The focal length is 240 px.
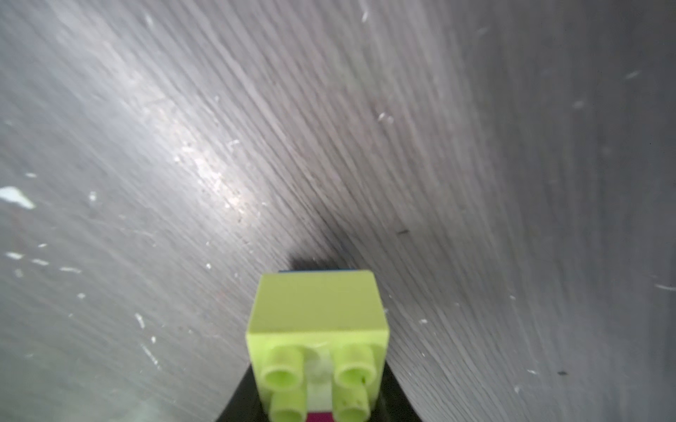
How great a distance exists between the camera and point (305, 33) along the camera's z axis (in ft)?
0.211

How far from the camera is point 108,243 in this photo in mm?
94

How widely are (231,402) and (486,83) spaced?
4.40 inches

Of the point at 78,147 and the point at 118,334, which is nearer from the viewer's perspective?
the point at 78,147

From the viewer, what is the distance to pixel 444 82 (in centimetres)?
7.0

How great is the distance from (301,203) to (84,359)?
15.0cm

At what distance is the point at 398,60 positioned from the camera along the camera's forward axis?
0.068 m

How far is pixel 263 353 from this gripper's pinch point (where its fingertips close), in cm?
4.2

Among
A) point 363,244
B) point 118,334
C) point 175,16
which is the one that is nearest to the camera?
point 175,16

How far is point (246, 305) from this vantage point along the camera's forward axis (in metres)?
0.111

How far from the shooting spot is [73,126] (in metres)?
0.074

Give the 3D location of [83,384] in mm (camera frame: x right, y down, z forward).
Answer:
(-142, 94, 138)

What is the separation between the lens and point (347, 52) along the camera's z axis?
0.066m

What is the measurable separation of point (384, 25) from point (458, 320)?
123 millimetres

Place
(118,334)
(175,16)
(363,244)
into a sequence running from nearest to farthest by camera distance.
(175,16)
(363,244)
(118,334)

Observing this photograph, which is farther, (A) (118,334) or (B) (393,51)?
(A) (118,334)

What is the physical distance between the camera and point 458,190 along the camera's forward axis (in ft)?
0.283

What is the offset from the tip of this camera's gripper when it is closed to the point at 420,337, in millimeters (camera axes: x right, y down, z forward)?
(50, 10, 29)

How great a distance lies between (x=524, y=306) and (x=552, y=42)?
0.346 feet

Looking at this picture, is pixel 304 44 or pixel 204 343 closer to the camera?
pixel 304 44

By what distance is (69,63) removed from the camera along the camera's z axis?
0.218ft

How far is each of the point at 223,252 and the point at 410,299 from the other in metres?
0.086

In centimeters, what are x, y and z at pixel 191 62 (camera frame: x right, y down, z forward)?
(-3.8, -4.0, 6.7)

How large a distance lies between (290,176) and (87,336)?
134 mm

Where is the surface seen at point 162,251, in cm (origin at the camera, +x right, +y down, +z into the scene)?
(-6.7, 1.5, 9.7)

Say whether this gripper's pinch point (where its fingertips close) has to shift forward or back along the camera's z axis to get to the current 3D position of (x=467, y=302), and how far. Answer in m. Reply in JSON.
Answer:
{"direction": "forward", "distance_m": 0.018}

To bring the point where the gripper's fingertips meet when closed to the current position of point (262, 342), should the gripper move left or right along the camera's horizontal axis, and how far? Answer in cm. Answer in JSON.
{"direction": "left", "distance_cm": 1.6}
